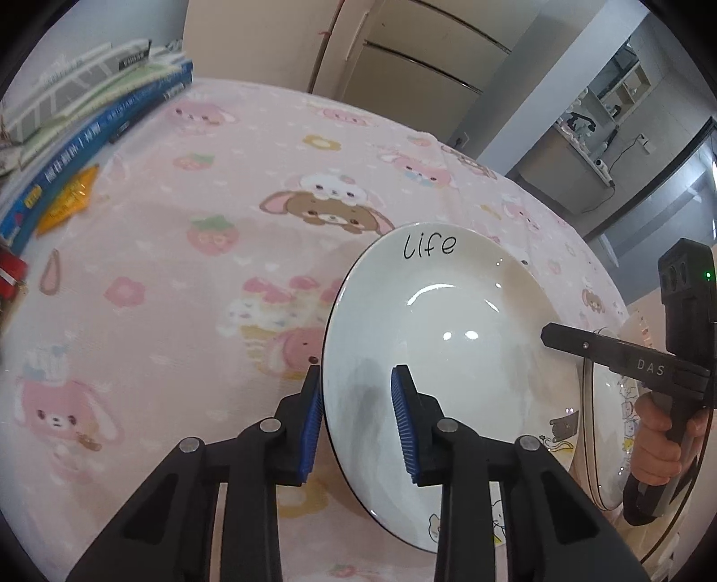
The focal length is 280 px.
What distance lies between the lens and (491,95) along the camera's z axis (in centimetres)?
103.6

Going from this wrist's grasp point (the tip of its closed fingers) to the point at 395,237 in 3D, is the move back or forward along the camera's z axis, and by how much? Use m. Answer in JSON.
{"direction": "forward", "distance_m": 0.019}

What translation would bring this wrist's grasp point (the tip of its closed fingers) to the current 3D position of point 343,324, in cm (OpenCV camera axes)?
(-0.6, -2.5, -1.1)

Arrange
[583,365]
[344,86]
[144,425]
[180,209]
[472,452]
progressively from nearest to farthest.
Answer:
[472,452], [144,425], [180,209], [583,365], [344,86]

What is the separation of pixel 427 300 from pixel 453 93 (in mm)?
1095

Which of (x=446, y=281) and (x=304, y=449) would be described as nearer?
(x=304, y=449)

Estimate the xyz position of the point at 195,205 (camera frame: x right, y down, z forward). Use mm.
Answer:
(-103, -61, 145)

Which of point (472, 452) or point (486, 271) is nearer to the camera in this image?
point (472, 452)

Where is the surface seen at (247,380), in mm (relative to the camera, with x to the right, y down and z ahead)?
(-52, 37, 118)

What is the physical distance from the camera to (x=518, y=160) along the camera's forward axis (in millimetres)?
1173

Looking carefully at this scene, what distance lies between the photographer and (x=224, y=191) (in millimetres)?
158

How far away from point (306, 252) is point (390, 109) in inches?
41.74

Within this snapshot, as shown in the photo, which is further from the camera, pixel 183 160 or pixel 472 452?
pixel 183 160

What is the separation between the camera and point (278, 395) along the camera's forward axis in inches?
4.73

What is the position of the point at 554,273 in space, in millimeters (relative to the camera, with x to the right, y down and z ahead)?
(242, -35, 276)

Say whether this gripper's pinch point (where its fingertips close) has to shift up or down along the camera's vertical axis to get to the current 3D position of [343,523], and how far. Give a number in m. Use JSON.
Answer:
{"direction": "down", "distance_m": 0.072}

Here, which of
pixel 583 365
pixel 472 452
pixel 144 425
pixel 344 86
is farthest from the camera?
pixel 344 86

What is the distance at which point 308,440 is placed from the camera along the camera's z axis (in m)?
0.076

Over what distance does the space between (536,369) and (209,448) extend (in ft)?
0.681

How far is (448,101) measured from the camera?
0.847m

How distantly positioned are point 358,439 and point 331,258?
0.104m

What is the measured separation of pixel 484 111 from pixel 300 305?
1582 millimetres

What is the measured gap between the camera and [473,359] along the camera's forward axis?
161 mm

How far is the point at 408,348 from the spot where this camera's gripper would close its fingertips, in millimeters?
36

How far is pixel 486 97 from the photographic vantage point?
1076 millimetres

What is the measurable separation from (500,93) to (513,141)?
0.932 ft

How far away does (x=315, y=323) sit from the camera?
0.143m
